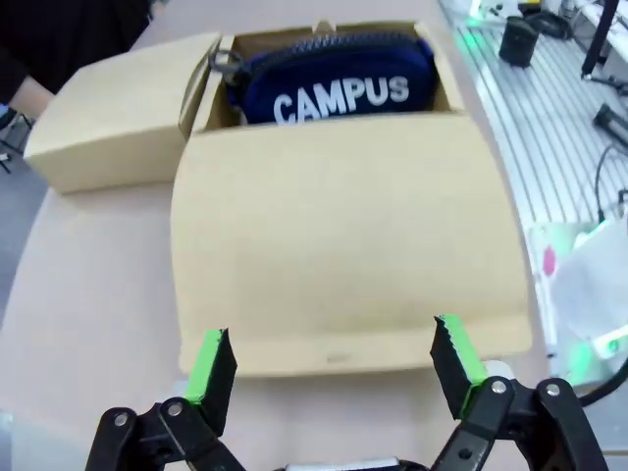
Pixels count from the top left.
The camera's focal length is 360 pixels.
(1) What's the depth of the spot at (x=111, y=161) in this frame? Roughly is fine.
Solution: Roughly 35 cm from the viewpoint.
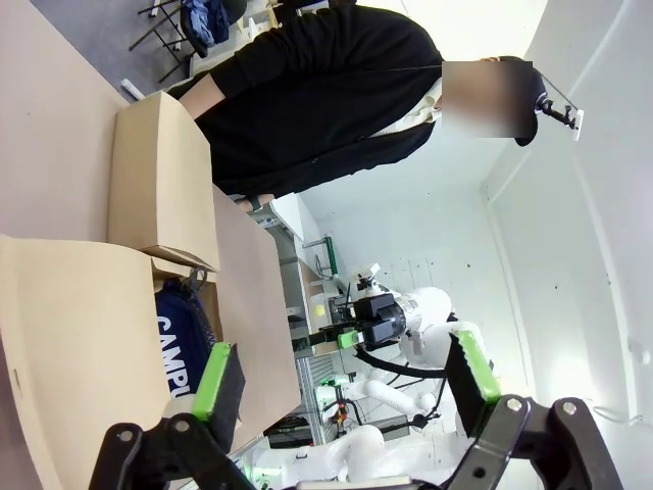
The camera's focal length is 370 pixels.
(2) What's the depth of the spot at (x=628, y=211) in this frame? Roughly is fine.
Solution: Roughly 171 cm from the viewpoint.
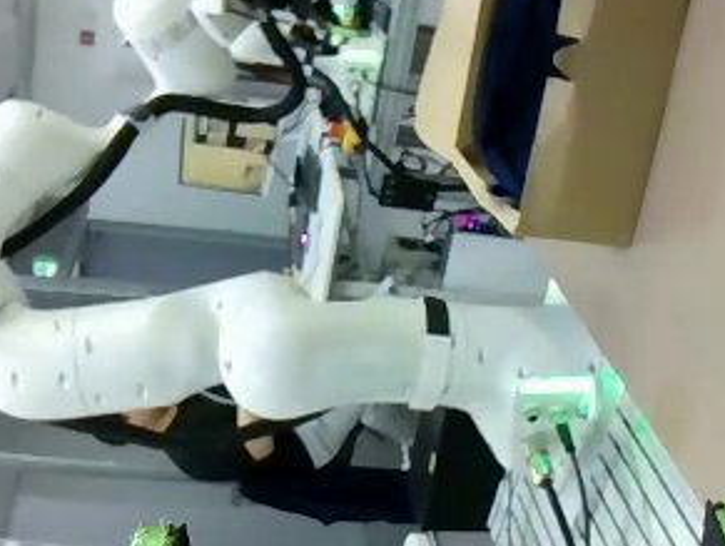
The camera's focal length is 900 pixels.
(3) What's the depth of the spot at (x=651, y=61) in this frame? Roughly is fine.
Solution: Roughly 55 cm from the viewpoint.
